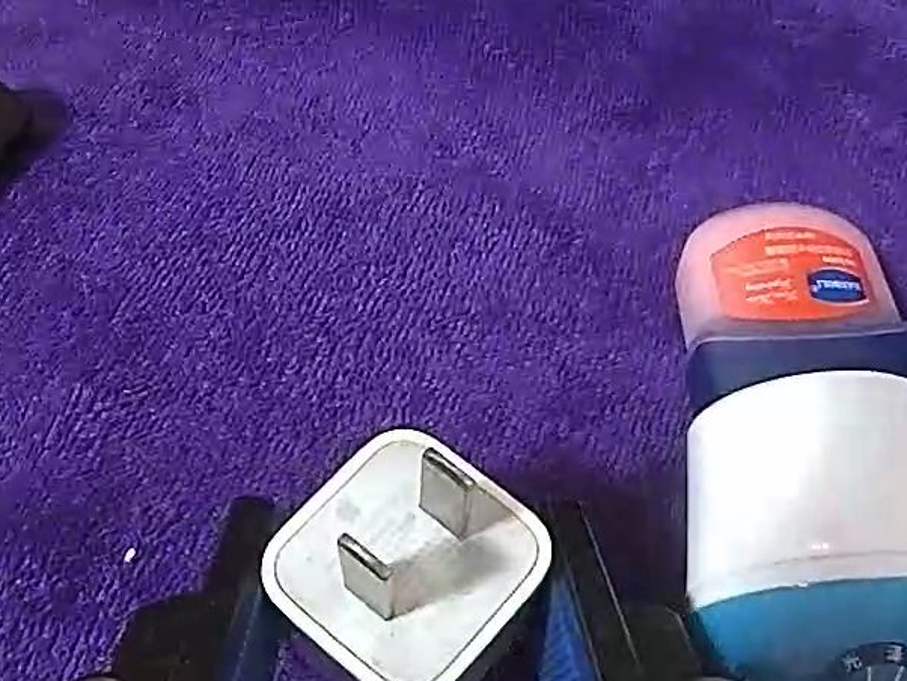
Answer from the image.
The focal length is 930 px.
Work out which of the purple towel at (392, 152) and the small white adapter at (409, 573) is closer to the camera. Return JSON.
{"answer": "small white adapter"}

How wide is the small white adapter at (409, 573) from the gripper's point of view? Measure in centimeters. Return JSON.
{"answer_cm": 2.8}

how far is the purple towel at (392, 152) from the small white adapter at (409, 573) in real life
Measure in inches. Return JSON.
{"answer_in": 3.3}

